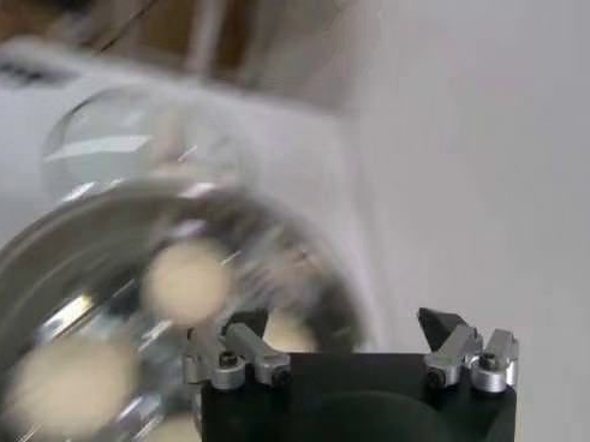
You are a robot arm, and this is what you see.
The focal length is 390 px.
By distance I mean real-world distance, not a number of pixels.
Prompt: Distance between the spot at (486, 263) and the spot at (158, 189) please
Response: About 0.376 m

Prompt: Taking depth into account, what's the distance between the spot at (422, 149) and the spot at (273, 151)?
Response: About 0.259 m

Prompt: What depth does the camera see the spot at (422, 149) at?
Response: About 0.606 m

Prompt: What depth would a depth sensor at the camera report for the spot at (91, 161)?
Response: About 0.587 m

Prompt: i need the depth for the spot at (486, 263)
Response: About 0.460 m

